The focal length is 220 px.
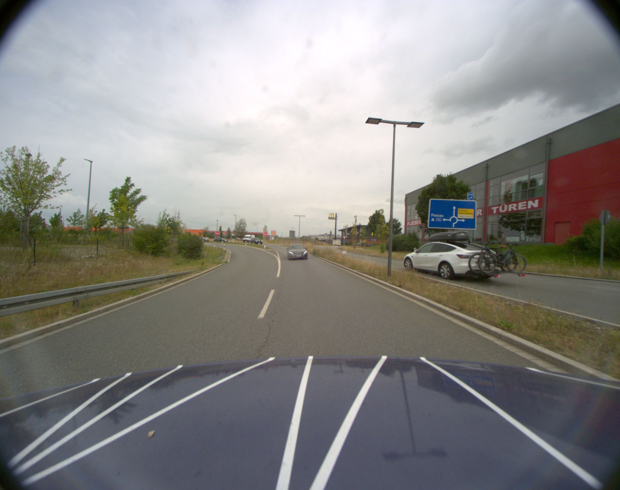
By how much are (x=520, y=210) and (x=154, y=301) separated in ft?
108

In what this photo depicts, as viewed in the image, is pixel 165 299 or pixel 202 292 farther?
pixel 202 292

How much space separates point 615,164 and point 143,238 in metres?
36.3

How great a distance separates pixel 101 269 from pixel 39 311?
8.28 m

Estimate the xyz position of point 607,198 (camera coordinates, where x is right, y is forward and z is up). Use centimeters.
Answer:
(2324, 1706, 383)

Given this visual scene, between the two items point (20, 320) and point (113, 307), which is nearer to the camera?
point (20, 320)

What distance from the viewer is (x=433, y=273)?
389 inches

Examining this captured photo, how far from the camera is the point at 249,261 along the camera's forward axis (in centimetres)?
2015

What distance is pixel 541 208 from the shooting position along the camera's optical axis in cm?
2163

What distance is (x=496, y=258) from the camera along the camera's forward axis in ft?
24.3

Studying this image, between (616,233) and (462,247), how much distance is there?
1220 centimetres

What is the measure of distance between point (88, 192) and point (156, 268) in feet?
47.5

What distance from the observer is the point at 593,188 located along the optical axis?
17911 millimetres

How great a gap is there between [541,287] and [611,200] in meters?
18.3

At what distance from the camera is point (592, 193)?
58.9ft

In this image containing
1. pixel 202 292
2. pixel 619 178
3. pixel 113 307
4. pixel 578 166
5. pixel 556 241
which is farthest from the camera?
pixel 556 241

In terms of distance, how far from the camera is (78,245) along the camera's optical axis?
18063mm

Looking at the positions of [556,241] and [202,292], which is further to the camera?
[556,241]

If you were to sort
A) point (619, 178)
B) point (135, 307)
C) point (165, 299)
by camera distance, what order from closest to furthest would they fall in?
point (135, 307)
point (165, 299)
point (619, 178)

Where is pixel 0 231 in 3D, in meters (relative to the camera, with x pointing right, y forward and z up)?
(-18.88, 13.22, 0.94)

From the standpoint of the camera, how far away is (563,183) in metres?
20.0

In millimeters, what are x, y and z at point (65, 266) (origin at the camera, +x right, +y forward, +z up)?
(-10534, 9338, -820)

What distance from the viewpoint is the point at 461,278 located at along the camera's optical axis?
829cm
